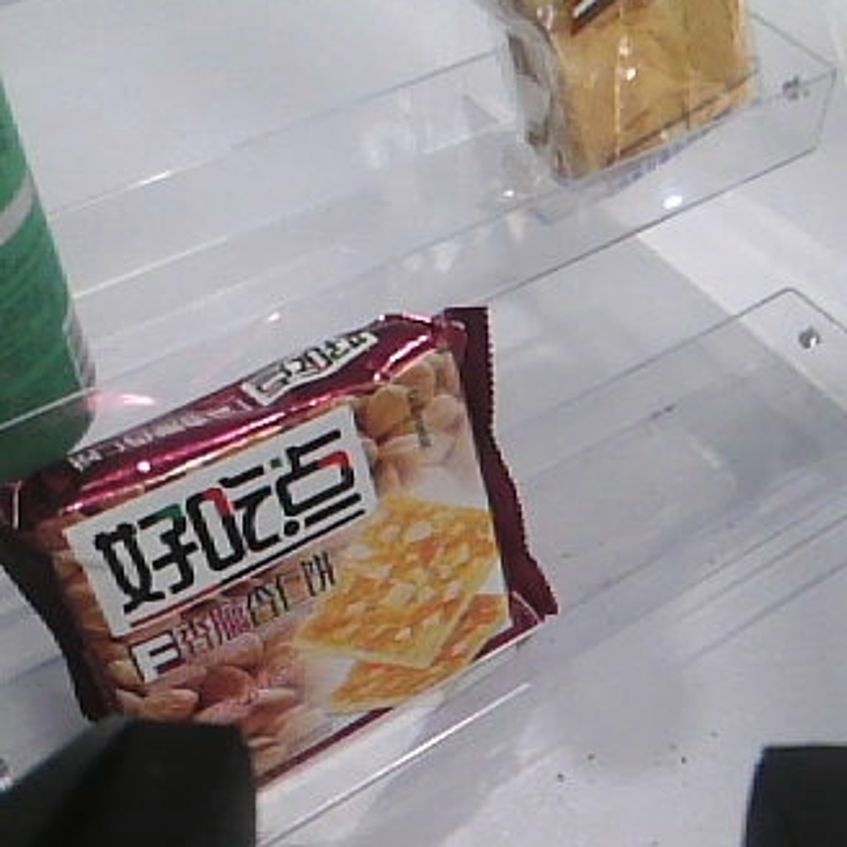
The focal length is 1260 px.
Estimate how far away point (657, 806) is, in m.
0.401
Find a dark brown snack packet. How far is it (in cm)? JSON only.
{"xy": [285, 556], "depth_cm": 34.6}
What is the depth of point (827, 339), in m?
0.539
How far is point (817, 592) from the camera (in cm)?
45.6
